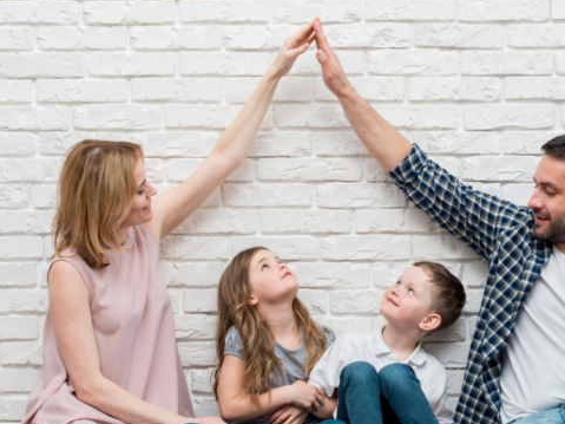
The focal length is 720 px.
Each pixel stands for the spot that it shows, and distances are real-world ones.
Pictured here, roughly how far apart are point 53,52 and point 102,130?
1.05 feet

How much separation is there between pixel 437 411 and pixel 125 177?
1258mm

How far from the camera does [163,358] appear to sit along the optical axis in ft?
7.84

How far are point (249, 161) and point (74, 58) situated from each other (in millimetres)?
711

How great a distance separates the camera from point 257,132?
2.56 m

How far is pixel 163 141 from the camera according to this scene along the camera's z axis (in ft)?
8.51

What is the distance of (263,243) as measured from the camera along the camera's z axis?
257 centimetres

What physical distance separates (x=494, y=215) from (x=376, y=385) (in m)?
0.69

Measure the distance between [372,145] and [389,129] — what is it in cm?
8

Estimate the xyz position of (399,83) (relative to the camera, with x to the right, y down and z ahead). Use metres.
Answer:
(0.41, -0.45, 2.54)

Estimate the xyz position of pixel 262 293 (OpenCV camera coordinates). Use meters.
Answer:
(-0.07, 0.27, 2.41)

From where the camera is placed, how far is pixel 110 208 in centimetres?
231

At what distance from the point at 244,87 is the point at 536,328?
50.5 inches

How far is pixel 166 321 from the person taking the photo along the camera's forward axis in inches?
95.4

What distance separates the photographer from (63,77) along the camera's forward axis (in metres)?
2.62

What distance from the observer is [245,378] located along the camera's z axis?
7.68 feet

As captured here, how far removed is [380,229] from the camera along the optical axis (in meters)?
2.54

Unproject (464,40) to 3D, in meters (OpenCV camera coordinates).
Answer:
(0.63, -0.60, 2.52)
